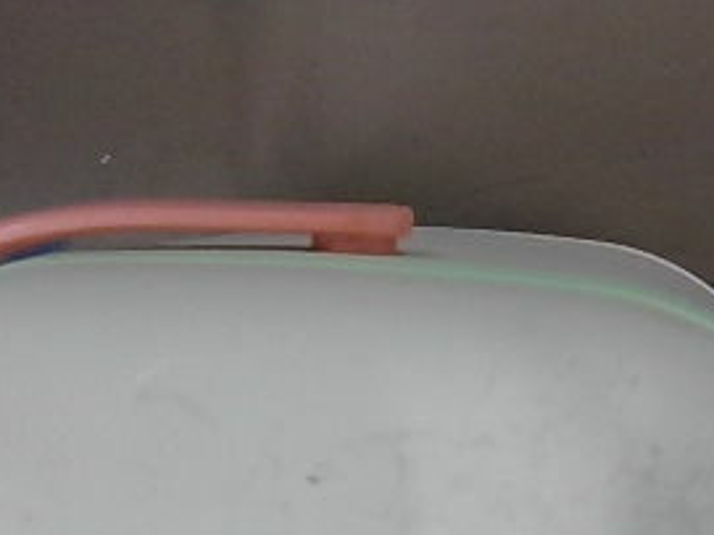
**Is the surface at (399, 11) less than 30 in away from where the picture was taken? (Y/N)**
Y

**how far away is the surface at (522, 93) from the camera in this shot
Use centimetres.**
It's 33.5 cm away.

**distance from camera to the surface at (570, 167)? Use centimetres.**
Around 33.4 cm.

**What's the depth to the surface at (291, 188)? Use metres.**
The depth is 0.352 m.

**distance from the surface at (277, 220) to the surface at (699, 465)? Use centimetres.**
Best guess: 8.2 cm.

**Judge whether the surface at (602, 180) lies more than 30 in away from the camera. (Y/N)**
N

